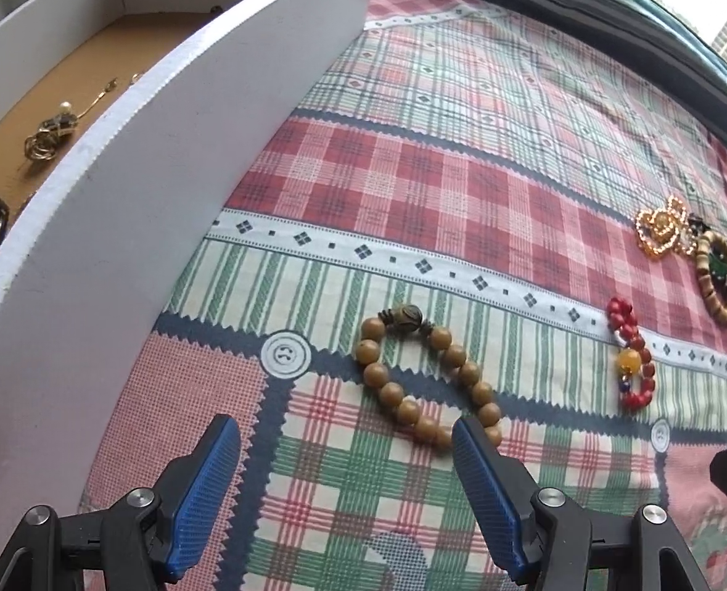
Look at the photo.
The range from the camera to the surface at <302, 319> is 180 mm.
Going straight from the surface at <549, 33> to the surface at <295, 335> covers 488 mm.
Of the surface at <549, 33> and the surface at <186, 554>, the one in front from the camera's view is the surface at <186, 554>.
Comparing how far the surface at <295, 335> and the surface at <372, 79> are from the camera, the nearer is the surface at <295, 335>.
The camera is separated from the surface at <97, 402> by 132 mm.
